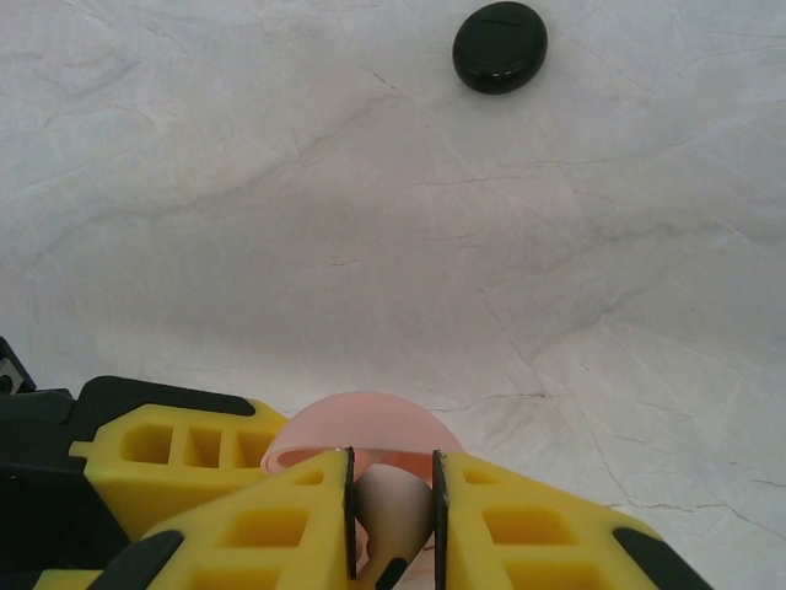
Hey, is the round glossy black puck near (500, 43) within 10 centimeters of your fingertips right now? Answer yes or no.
No.
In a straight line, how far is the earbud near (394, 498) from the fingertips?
Around 4 millimeters.
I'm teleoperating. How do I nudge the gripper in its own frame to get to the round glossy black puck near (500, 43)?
Right: 56 millimeters, then up: 80 millimeters, then forward: 213 millimeters.
